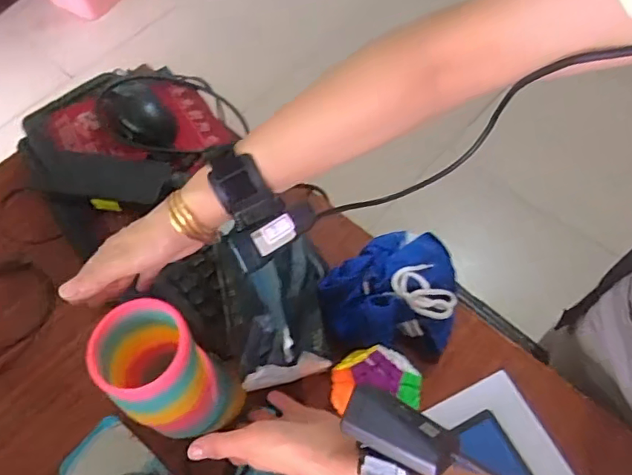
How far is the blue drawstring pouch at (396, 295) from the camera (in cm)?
56.6
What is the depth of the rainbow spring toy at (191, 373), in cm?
48.9
